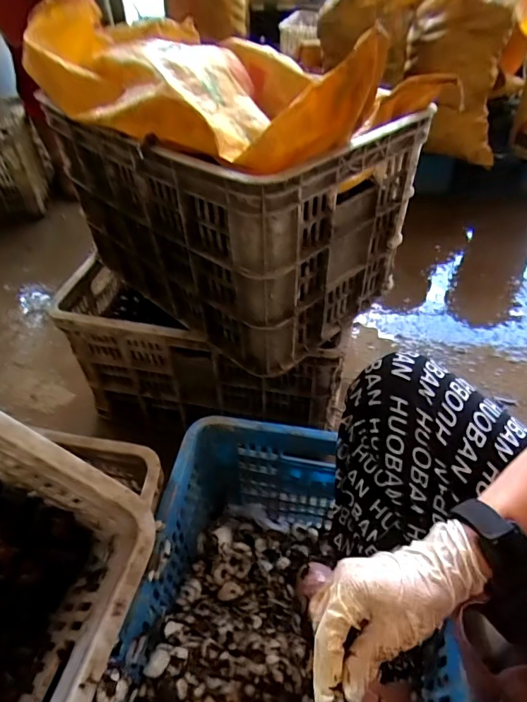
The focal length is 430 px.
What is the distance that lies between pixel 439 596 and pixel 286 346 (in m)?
0.366

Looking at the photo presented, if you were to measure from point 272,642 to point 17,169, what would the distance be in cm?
195.2

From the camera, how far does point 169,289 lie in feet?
2.343

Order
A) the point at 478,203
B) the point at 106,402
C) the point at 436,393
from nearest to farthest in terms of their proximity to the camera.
the point at 436,393 → the point at 106,402 → the point at 478,203

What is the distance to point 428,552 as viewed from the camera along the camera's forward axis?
0.336 m

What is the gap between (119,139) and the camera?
568mm

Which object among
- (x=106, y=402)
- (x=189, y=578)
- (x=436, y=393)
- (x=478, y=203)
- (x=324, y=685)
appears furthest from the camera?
(x=478, y=203)

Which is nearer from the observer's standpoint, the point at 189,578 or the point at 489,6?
the point at 189,578

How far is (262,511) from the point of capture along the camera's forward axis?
743 millimetres

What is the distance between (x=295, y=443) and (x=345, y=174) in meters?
0.346

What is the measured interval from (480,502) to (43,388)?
37.96 inches

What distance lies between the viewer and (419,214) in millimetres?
1251

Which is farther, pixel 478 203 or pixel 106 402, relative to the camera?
pixel 478 203

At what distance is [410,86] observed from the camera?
51.6cm

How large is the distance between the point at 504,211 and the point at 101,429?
1273 millimetres

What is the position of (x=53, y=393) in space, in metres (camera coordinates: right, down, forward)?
(-0.486, 0.097, 1.005)

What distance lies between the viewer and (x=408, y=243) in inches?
49.86

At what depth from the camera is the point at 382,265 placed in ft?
2.250

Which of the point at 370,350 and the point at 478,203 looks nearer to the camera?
the point at 370,350

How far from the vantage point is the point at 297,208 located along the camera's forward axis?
47.8 cm

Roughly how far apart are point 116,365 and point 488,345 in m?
0.821

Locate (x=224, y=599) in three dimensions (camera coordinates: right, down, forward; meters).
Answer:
(-0.054, 0.348, 0.607)

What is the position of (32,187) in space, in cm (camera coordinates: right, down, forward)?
(-97.7, -69.1, 183.5)
